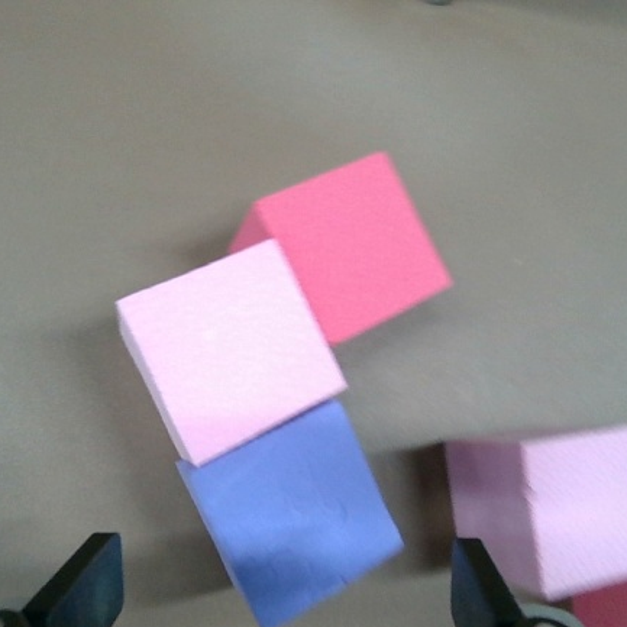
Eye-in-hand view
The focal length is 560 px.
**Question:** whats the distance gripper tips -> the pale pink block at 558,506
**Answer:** About 11.8 centimetres

